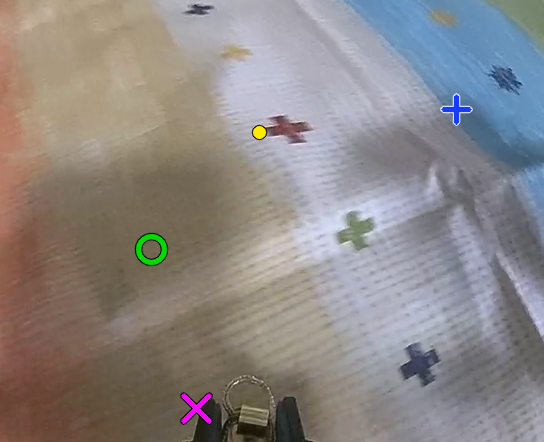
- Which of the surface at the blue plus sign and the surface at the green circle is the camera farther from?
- the surface at the blue plus sign
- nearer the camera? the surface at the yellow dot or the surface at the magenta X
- the surface at the magenta X
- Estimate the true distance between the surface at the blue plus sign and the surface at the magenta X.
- 18.4 cm
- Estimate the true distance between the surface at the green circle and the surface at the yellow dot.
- 6.9 cm
